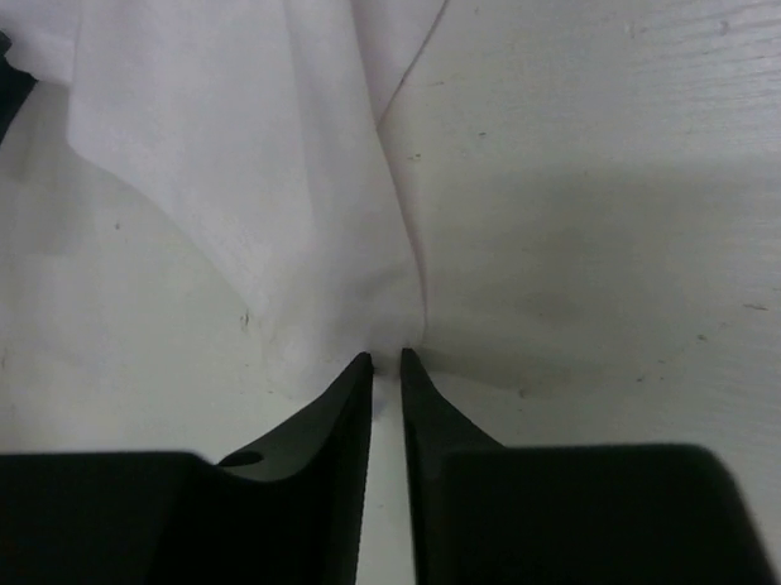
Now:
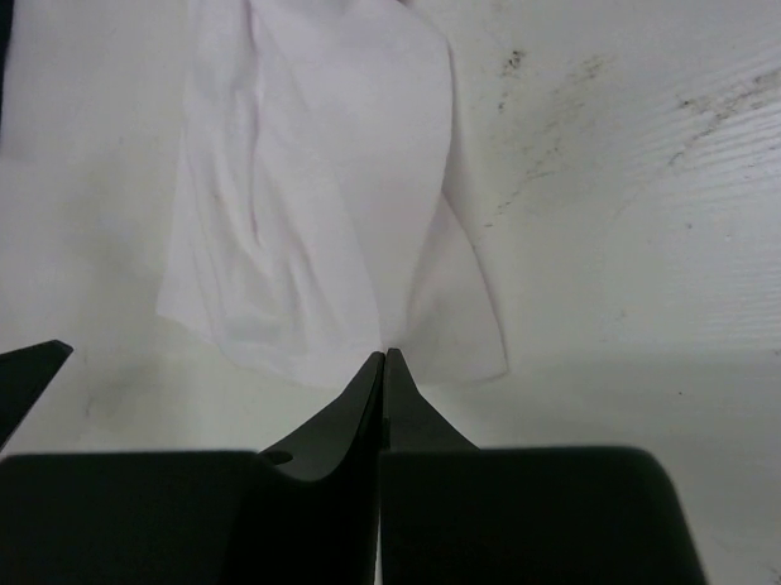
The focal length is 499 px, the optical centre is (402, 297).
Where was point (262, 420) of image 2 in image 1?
hidden
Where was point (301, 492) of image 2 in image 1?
on the gripper
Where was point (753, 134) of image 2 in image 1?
out of view
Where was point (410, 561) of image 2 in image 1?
on the gripper
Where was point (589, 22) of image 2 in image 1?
out of view
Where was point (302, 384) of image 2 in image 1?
hidden
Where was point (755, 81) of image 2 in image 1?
out of view
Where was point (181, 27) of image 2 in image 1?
out of view
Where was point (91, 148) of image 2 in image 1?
out of view
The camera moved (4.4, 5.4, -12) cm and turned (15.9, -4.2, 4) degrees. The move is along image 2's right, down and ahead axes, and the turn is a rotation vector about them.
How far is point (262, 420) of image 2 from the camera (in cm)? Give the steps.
In image 1: hidden, so can't triangulate
Estimated depth ≈ 30.5 cm
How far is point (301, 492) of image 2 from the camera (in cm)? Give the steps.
In image 1: it moves with the camera, so can't triangulate
Estimated depth ≈ 4.3 cm
